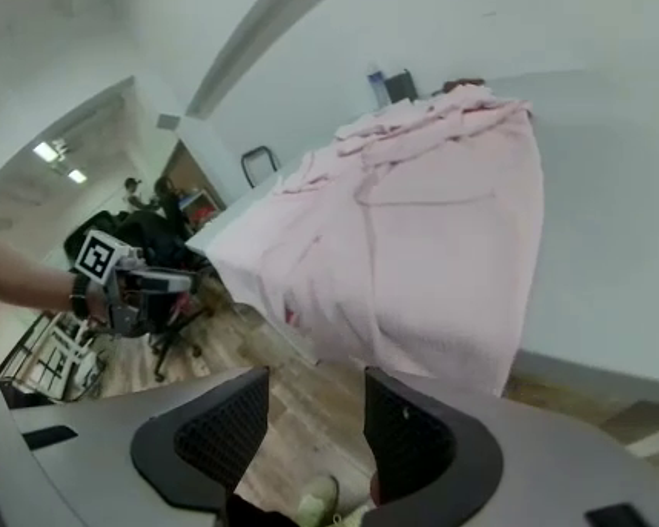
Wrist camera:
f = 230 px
the spot at <185, 223> depth	80.1 in
the spot at <235, 441> depth	3.1 in
the spot at <205, 97> depth	58.6 in
the spot at <301, 426> depth	32.1 in
the spot at <183, 116> depth	65.5 in
the spot at <369, 45> depth	29.1 in
distance from the spot at <205, 97> to the spot at <235, 441>	88.1 in
straight-line distance the spot at <243, 397> to the spot at <301, 426>	37.2 in
